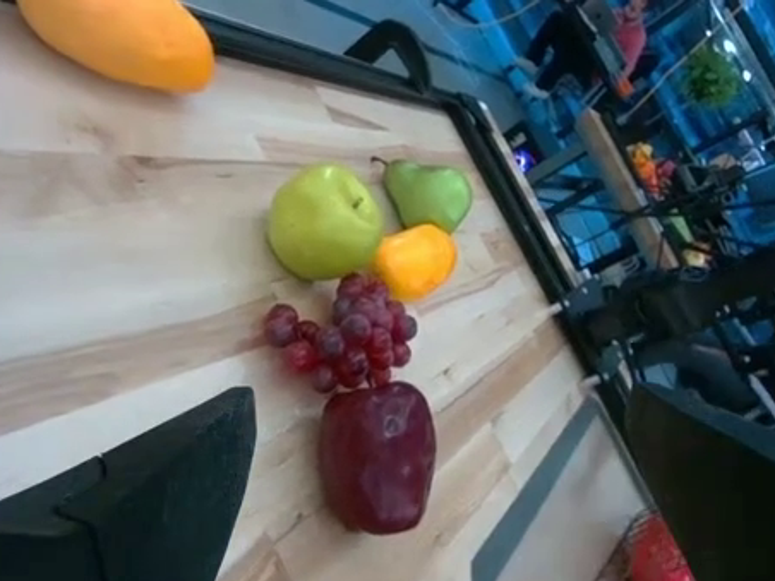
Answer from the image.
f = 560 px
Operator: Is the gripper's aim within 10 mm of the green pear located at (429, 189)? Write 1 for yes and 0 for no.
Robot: 0
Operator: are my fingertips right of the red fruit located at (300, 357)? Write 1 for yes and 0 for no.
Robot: 1
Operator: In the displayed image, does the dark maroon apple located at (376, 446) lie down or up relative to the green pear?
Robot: Down.
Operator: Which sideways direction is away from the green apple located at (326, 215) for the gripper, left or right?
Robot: Right.
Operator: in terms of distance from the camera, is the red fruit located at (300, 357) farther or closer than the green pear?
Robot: Closer.
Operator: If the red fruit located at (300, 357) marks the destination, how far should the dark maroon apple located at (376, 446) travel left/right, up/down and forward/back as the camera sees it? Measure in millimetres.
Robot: 45 mm left, 45 mm up, 30 mm forward.
